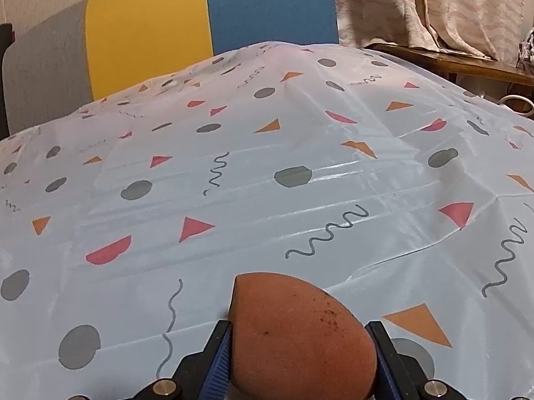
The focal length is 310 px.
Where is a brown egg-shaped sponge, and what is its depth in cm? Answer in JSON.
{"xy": [301, 348], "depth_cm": 8.9}
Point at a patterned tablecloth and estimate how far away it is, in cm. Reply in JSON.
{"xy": [301, 176], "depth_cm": 24.8}
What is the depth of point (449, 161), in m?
0.252
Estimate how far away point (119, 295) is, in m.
0.162
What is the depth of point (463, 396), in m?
0.069
